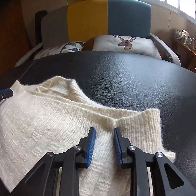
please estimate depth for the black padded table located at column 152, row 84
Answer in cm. 19 centimeters.
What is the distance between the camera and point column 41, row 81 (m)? 0.25 meters.
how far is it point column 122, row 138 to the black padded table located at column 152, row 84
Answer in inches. 7 inches.
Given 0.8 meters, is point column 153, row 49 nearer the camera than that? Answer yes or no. Yes.
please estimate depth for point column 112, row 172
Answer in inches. 3 inches.
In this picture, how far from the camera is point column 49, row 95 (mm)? 176 millimeters.
